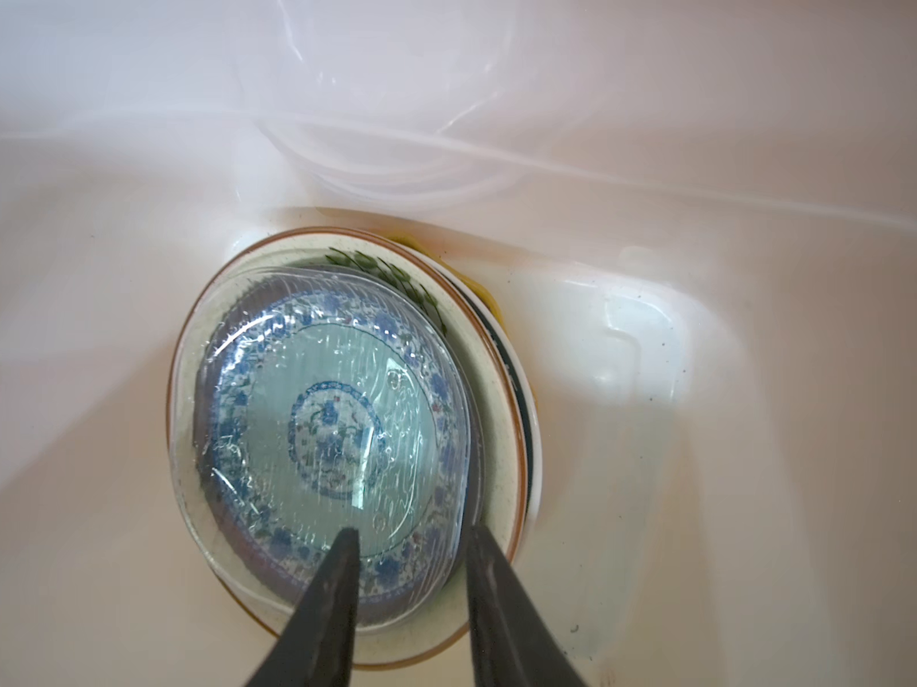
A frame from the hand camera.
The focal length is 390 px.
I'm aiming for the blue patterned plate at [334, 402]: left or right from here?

Easy: left.

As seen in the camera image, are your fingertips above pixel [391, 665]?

Yes.

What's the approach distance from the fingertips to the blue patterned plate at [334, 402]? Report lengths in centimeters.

Close to 7cm.

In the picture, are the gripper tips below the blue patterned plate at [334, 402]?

Yes.

